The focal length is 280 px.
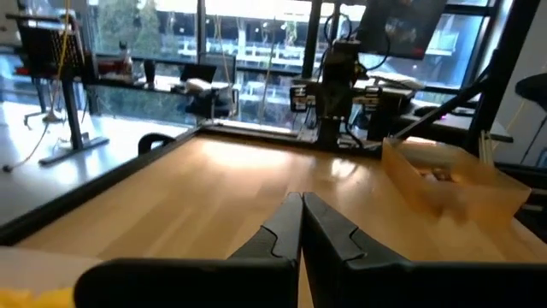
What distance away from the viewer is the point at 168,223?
1.277ft

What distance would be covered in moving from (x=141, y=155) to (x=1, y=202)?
6.626ft

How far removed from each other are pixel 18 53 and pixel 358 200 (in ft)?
8.778

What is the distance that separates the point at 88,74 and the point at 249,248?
251.6 centimetres

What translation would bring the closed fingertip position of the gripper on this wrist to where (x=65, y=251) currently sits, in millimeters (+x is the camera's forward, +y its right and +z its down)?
(211, -257, 92)

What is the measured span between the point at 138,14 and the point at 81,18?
0.616m

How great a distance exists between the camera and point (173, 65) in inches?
132.58

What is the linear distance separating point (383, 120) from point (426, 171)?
0.381 m

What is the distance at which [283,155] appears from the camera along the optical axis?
0.693m

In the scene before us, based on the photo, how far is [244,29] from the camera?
326.0cm

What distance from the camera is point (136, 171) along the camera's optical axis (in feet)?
1.736

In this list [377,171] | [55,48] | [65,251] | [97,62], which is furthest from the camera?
[97,62]

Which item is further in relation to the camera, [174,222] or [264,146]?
[264,146]

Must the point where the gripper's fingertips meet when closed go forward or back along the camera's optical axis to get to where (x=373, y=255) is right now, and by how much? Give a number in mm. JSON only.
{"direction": "back", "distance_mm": 50}

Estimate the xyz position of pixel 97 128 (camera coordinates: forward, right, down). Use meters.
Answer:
(3.407, -2.223, -0.348)

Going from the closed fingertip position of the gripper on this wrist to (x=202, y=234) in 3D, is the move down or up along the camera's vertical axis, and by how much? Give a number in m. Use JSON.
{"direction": "down", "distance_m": 0.086}

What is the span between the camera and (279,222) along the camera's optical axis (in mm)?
77

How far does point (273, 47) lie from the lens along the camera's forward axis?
10.634 ft

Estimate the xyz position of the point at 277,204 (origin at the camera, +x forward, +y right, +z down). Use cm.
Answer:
(46.5, 0.2, 8.1)

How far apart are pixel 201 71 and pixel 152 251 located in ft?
7.750

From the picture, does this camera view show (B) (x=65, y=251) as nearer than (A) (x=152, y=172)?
Yes

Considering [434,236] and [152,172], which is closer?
[434,236]

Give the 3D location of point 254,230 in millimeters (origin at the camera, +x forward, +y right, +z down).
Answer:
(393, -31, 105)

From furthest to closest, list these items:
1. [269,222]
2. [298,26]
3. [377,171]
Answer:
[298,26] → [377,171] → [269,222]

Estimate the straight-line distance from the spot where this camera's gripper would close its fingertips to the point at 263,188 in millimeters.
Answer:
412

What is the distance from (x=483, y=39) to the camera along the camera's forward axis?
9.256ft

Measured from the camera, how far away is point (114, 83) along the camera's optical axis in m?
2.049
